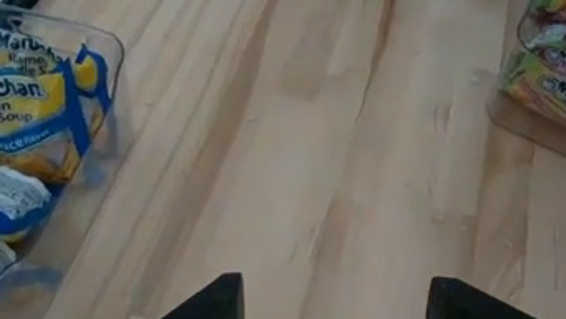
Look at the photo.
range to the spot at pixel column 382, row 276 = 0.471 metres
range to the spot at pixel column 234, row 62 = 0.603 metres
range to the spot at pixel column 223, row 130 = 0.552 metres
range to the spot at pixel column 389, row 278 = 0.471 metres
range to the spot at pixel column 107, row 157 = 0.527 metres
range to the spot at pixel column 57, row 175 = 0.478 metres
